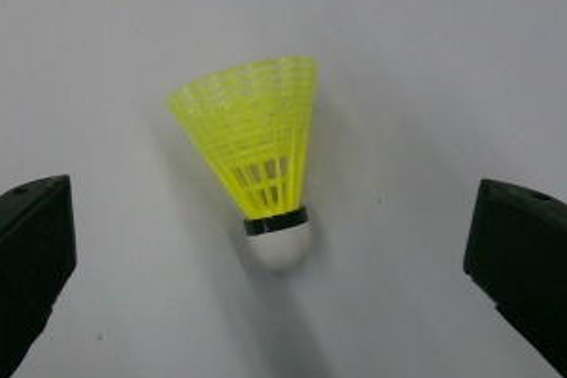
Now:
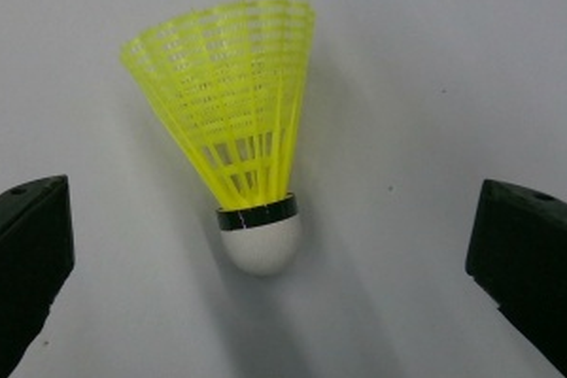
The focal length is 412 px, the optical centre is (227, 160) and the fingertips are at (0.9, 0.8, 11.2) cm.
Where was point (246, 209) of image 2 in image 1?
[268, 217]
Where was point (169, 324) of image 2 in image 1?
[203, 316]
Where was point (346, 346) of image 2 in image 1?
[351, 331]
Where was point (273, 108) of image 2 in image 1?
[289, 138]
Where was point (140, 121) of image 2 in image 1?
[174, 150]
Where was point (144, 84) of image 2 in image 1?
[188, 121]
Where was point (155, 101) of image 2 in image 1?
[197, 134]
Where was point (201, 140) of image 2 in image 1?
[234, 163]
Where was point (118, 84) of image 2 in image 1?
[154, 120]
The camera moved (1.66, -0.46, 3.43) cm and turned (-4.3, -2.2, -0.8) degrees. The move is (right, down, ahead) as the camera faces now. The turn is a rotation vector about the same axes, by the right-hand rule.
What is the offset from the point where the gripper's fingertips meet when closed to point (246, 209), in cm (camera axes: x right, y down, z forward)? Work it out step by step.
Match in image 1: (268, 217)
Lens distortion: small
With the camera's turn undone = (268, 217) rotated by (4.3, 2.2, 0.8) degrees = (283, 187)
Parallax in x = 283 − 246 = 37 px
Pixels from centre = 283 − 227 = 56 px
Depth = (focal length × move right − pixels from centre × move ahead) / parallax = (412 × 1.66 − 56 × 3.43) / 37 = (683.92 − 192.08) / 37 = 491.84 / 37 = 13.3 cm
Right of the camera = (x − centre x) × depth / focal length = (246 − 227) × 13.3 / 412 = 0.6 cm
Down from the camera = (y − centre y) × depth / focal length = (209 − 160) × 13.3 / 412 = 1.6 cm
From the fingertips = (right, down, depth) − fingertips = (0.6, 1.6, 13.3) − (0.9, 0.8, 11.2) = (-0.3, 0.8, 2.1) cm
Would the fingertips close on that exact spot? no
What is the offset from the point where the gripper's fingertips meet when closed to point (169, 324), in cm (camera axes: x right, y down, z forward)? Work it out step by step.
Match in image 1: (203, 316)
Lens distortion: small
With the camera's turn undone = (203, 316) rotated by (4.3, 2.2, 0.8) degrees = (217, 281)
Parallax in x = 217 − 169 = 48 px
Pixels from centre = 217 − 227 = -10 px
Depth = (focal length × move right − pixels from centre × move ahead) / parallax = (412 × 1.66 − (-10) × 3.43) / 48 = (683.92 − (-34.3)) / 48 = 718.22 / 48 = 15.0 cm
Right of the camera = (x − centre x) × depth / focal length = (169 − 227) × 15.0 / 412 = -2.1 cm
Down from the camera = (y − centre y) × depth / focal length = (324 − 160) × 15.0 / 412 = 6.0 cm
From the fingertips = (right, down, depth) − fingertips = (-2.1, 6.0, 15.0) − (0.9, 0.8, 11.2) = (-3.0, 5.2, 3.8) cm
Would the fingertips close on that exact spot? no
